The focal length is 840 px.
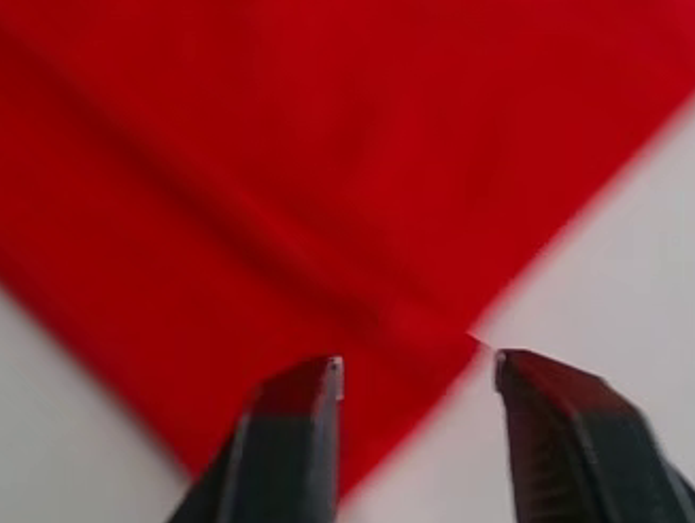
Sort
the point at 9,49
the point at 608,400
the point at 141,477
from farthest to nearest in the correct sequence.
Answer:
the point at 9,49 → the point at 141,477 → the point at 608,400

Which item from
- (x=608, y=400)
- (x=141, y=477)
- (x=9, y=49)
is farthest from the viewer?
(x=9, y=49)

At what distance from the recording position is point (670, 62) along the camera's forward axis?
20.1cm

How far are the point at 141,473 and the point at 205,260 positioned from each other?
0.142ft

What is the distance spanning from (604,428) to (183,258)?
0.108 m

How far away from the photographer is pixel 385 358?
5.90 inches

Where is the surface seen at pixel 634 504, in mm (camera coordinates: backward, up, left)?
(-63, -19, -22)

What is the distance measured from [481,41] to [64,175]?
0.101 meters

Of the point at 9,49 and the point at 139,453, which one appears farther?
the point at 9,49

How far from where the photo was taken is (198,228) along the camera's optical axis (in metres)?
0.167

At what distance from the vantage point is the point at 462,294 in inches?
6.15

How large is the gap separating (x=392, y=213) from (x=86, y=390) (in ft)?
0.219

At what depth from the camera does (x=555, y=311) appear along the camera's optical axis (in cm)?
15.3

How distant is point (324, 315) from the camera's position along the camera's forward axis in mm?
155

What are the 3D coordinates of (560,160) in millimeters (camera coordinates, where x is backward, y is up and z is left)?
(-179, 22, -46)

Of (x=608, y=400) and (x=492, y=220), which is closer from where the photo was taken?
(x=608, y=400)

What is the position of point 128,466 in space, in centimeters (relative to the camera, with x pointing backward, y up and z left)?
(-13.8, -3.4, 3.6)

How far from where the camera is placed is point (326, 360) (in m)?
0.094

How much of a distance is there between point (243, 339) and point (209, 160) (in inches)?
1.68

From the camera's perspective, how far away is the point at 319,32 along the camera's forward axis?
0.199 meters

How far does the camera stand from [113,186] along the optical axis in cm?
17.4

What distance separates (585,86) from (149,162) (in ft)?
0.332

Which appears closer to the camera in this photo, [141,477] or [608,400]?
[608,400]
